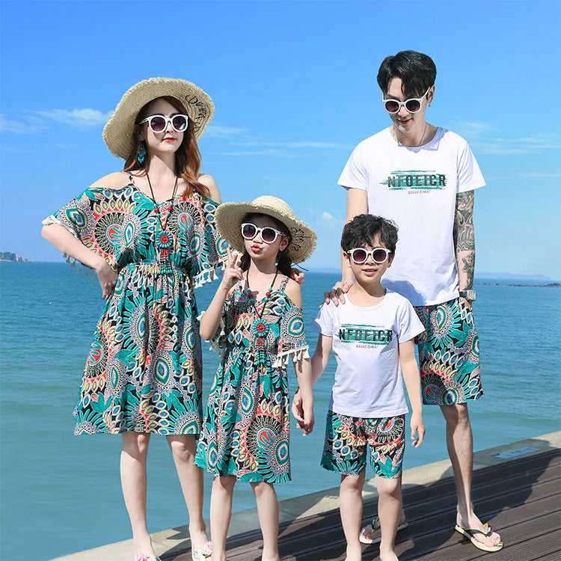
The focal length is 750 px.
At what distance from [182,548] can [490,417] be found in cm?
1035

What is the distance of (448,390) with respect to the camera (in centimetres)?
334

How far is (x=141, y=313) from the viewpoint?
9.86 ft

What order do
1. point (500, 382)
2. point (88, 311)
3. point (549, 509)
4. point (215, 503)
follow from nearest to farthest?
point (215, 503) → point (549, 509) → point (500, 382) → point (88, 311)

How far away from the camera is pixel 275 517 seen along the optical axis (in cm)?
288

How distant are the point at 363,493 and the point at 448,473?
62 centimetres

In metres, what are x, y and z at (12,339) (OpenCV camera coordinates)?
(-10.47, 2.29, 29.09)

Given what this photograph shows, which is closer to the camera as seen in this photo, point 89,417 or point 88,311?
point 89,417

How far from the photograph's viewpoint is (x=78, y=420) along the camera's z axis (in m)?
3.04

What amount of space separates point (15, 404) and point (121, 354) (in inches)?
472

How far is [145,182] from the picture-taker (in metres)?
3.14

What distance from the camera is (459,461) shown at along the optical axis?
341 cm

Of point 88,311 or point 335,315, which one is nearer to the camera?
point 335,315

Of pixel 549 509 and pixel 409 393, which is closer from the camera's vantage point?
pixel 409 393

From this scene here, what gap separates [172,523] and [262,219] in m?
4.76

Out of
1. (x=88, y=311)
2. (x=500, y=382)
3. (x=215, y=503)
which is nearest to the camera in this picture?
(x=215, y=503)

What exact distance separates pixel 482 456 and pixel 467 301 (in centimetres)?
179

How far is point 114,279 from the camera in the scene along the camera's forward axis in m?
3.05

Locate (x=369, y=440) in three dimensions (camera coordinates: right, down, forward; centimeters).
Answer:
(35, 64, 298)

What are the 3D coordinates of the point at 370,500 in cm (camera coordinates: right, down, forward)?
(47, 115, 388)

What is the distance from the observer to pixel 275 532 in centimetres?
289

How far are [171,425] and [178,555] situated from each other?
63 centimetres

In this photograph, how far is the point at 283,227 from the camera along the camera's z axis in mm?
3008
